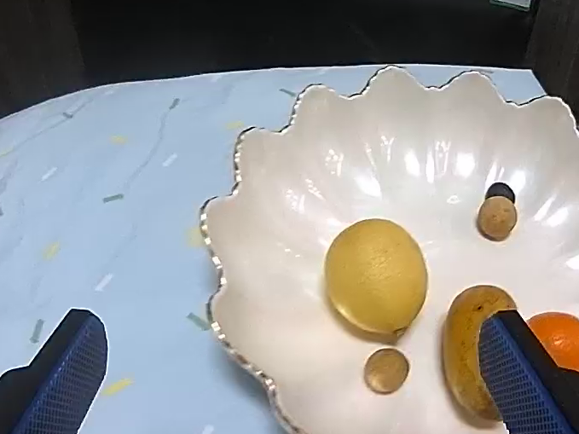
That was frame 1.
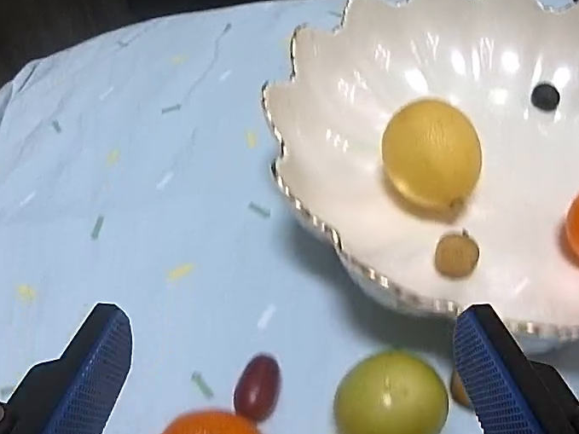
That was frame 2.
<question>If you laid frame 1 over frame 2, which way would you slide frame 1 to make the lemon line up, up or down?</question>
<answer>up</answer>
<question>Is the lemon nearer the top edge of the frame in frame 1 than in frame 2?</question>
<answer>no</answer>
